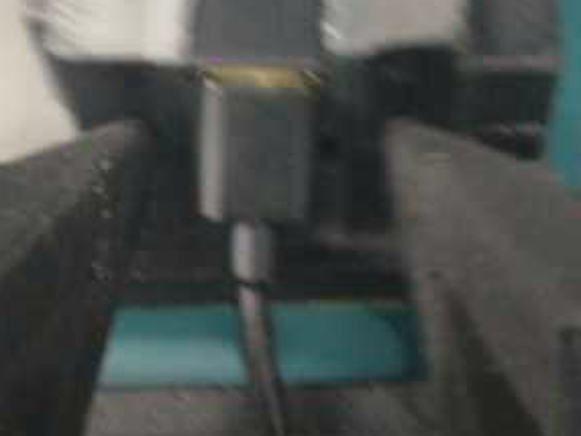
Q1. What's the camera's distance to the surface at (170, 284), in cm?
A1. 19.1 cm

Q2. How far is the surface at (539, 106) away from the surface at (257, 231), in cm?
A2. 3.9 cm

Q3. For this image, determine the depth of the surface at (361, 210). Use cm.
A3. 18.1 cm

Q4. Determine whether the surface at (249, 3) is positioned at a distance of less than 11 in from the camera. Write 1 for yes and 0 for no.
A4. 1

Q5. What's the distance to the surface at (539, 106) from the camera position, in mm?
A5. 169 mm

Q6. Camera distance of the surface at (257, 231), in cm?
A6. 16.6 cm

